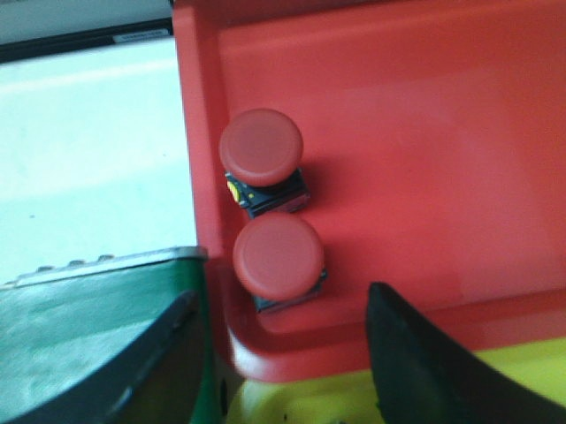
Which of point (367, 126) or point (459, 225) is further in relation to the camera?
point (367, 126)

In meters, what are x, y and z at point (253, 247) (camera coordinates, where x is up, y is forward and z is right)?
(-0.020, 0.186, -0.012)

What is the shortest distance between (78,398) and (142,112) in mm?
252

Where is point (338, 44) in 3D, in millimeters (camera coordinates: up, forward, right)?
(108, 301, 40)

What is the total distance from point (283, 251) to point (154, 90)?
174 mm

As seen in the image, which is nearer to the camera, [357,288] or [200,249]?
[200,249]

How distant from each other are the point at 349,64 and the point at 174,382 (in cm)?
25.4

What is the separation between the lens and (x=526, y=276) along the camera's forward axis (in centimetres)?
24.7

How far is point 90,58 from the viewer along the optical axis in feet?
1.016

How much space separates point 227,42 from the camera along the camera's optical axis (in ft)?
1.000

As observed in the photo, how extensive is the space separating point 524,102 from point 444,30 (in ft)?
0.238

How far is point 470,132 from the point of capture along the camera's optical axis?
27.8cm

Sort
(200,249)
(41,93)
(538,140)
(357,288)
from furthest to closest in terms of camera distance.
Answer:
(41,93) → (538,140) → (357,288) → (200,249)

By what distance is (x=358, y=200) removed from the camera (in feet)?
0.877

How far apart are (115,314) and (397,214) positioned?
166mm

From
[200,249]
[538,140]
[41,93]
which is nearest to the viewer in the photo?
[200,249]

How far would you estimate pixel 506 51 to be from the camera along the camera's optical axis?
294mm

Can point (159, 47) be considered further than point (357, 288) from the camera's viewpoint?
Yes

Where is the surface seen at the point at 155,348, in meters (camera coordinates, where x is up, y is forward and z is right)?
(-0.028, 0.084, -0.024)

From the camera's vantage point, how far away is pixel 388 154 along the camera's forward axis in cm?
27.6

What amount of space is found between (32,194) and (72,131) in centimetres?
4.9

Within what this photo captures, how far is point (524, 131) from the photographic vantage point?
27.6 centimetres

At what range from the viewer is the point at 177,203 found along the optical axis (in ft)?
0.903
